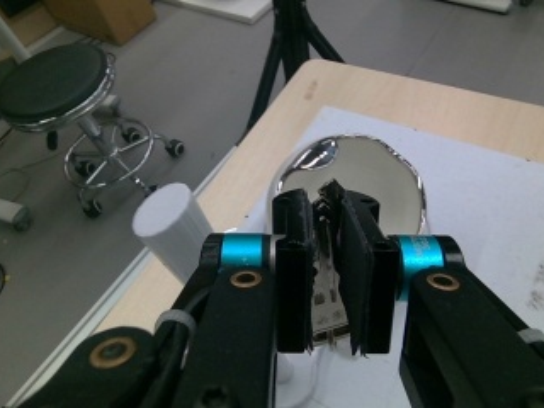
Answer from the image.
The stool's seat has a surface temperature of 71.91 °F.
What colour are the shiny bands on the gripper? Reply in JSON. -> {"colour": "blue"}
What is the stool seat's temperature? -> The stool seat's surface temperature is 71.91 °F.
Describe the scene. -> A black gripper reaches over a light wooden table, holding a small metallic object above a shiny round dish on a white sheet. A white cylindrical object stands to the left. Behind the table, a wheeled stool and a cardboard box rest on a grey floor.
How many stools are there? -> There is one stool.
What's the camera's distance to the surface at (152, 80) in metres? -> 1.74
